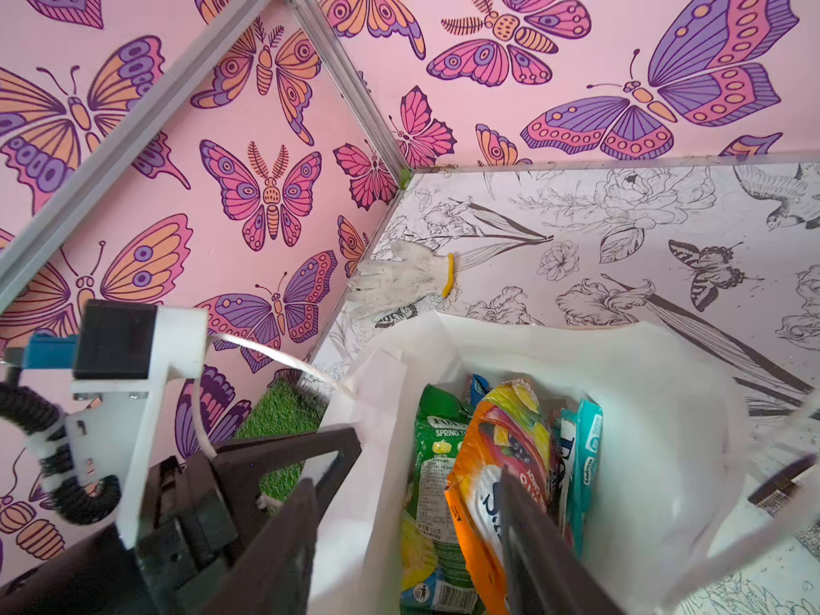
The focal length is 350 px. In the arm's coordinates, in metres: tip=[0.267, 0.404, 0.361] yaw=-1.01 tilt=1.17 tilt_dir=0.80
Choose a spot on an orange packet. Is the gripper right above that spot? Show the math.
Orange packet: pixel (497, 442)
Spot straight below the gripper: (575, 552)
Error right in the image ~ -0.011 m
Error up in the image ~ 0.053 m
Image right, in the arm's axes = (cos(yaw), sin(yaw)) = (cos(-1.01), sin(-1.01)) = (0.532, -0.847)
Image up, in the arm's axes = (-sin(yaw), cos(yaw)) = (0.847, 0.532)
Move = error right * image right + error up * image up = -0.011 * (0.532, -0.847) + 0.053 * (0.847, 0.532) = (0.039, 0.038) m
Target = tip + move = (0.267, 0.404) + (0.039, 0.038) = (0.306, 0.442) m
Length of the move = sqrt(0.039**2 + 0.038**2) = 0.054 m
Lined up (within 0.02 m)? 0.054 >= 0.02, so no
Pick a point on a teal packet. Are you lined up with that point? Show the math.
Teal packet: pixel (585, 452)
Spot straight below the gripper: (575, 552)
Error right in the image ~ 0.038 m
Error up in the image ~ 0.057 m
Image right, in the arm's axes = (cos(yaw), sin(yaw)) = (cos(-1.01), sin(-1.01)) = (0.532, -0.847)
Image up, in the arm's axes = (-sin(yaw), cos(yaw)) = (0.847, 0.532)
Move = error right * image right + error up * image up = 0.038 * (0.532, -0.847) + 0.057 * (0.847, 0.532) = (0.068, -0.002) m
Target = tip + move = (0.267, 0.404) + (0.068, -0.002) = (0.335, 0.402) m
Length of the move = sqrt(0.068**2 + (-0.002)**2) = 0.068 m
Lined up (within 0.02 m)? 0.068 >= 0.02, so no
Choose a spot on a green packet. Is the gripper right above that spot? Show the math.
Green packet: pixel (433, 457)
Spot straight below the gripper: (575, 552)
Error right in the image ~ -0.068 m
Error up in the image ~ 0.055 m
Image right, in the arm's axes = (cos(yaw), sin(yaw)) = (cos(-1.01), sin(-1.01)) = (0.532, -0.847)
Image up, in the arm's axes = (-sin(yaw), cos(yaw)) = (0.847, 0.532)
Move = error right * image right + error up * image up = -0.068 * (0.532, -0.847) + 0.055 * (0.847, 0.532) = (0.010, 0.087) m
Target = tip + move = (0.267, 0.404) + (0.010, 0.087) = (0.277, 0.491) m
Length of the move = sqrt(0.010**2 + 0.087**2) = 0.088 m
Lined up (within 0.02 m)? 0.088 >= 0.02, so no
